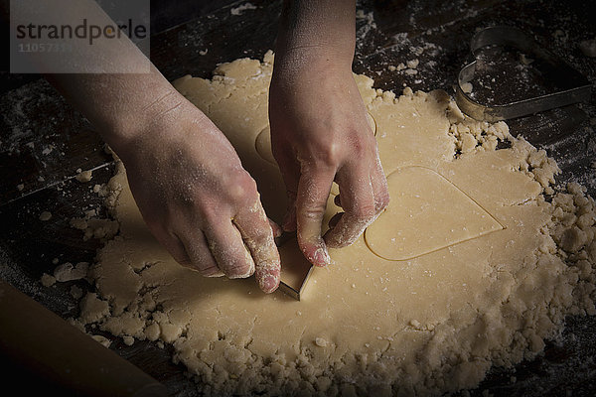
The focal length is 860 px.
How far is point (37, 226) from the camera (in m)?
0.584
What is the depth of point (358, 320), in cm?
52.2
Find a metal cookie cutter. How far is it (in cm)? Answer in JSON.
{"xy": [525, 103], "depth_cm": 61.1}
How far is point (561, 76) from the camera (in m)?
0.635
